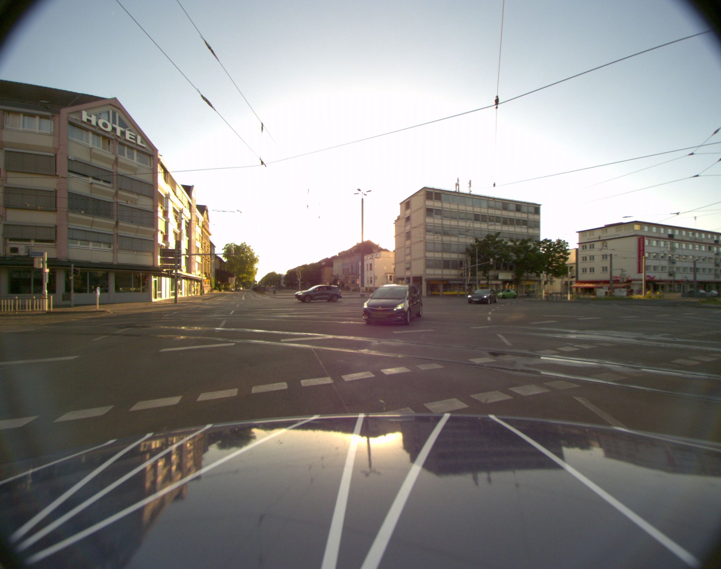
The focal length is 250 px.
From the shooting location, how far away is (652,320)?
1180 centimetres

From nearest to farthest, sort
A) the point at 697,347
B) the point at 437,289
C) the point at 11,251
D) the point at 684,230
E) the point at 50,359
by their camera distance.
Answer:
the point at 50,359 < the point at 697,347 < the point at 11,251 < the point at 437,289 < the point at 684,230

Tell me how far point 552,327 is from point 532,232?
54.4 metres

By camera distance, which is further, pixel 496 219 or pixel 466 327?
pixel 496 219

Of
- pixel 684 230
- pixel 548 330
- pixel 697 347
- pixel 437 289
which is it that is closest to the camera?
pixel 697 347

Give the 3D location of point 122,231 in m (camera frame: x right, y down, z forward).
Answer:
(-23.42, -5.43, 24.75)

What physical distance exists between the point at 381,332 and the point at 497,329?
4.55m

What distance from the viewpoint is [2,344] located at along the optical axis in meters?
7.05

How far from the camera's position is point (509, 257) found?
42.0 meters

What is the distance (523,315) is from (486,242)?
32812 mm

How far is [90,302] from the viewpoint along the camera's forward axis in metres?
23.2

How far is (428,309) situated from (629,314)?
37.7 feet

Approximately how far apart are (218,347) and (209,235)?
7240 cm

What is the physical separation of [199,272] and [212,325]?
162 feet

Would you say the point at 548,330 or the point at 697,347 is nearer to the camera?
the point at 697,347

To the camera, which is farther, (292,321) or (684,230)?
(684,230)

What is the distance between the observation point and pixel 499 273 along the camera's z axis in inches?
1919

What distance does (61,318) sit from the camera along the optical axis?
1270cm

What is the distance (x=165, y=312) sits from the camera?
15724mm

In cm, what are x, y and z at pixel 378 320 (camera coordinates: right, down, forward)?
(67, 133, 1026)

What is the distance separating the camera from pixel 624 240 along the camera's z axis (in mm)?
55042

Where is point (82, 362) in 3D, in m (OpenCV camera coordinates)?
(-6.14, 1.65, 5.56)

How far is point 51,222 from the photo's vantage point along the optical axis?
21.3 m
